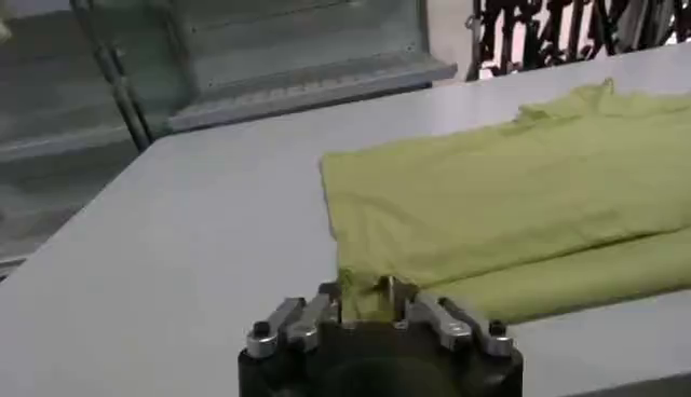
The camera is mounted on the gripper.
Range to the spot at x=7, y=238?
136.4 cm

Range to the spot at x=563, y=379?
17.9 cm

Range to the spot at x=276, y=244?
31.6 cm

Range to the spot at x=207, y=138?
62.2 cm

